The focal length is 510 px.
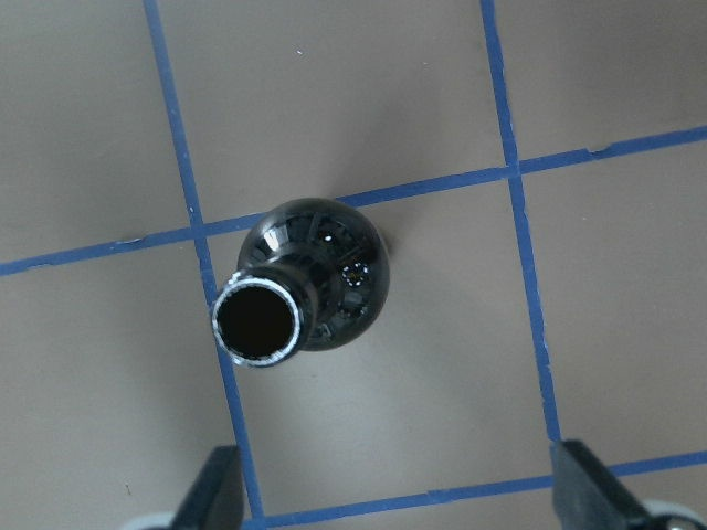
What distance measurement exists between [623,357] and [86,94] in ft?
1.485

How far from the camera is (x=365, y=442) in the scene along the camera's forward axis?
0.402m

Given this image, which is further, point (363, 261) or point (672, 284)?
point (672, 284)

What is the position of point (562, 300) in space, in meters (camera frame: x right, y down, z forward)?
(0.151, 0.029, 0.381)

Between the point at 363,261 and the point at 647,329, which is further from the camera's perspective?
the point at 647,329

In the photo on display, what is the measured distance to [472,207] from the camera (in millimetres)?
379

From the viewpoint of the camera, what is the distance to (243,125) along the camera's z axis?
0.383 meters

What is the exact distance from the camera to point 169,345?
1.325 ft

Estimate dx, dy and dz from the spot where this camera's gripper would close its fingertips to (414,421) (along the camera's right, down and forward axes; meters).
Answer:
(0.032, 0.064, 0.238)

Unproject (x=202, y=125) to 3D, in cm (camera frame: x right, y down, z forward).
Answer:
(-11.9, -10.3, 38.5)

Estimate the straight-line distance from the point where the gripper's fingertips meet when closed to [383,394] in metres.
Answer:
0.241

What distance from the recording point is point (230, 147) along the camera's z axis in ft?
1.265

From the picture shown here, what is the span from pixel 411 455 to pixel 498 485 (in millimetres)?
72

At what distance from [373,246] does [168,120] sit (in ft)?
0.763

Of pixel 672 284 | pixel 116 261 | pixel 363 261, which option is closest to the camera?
pixel 363 261

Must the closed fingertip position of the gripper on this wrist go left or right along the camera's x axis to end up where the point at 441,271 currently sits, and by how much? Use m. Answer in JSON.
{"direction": "right", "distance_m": 0.050}

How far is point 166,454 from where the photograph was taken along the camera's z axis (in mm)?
413

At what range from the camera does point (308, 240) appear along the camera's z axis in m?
0.223

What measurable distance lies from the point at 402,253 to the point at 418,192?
0.047 metres

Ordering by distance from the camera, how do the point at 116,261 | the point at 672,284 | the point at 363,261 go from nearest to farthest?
the point at 363,261 < the point at 672,284 < the point at 116,261

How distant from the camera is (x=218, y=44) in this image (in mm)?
379

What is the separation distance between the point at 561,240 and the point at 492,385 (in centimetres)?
12.2

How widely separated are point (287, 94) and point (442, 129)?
117 mm

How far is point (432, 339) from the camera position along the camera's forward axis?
1.280 feet

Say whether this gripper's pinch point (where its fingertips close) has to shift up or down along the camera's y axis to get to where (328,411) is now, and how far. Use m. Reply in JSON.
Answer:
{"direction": "down", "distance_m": 0.058}

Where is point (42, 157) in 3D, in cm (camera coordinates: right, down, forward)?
(-24.7, -8.1, 39.5)

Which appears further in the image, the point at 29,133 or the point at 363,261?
the point at 29,133
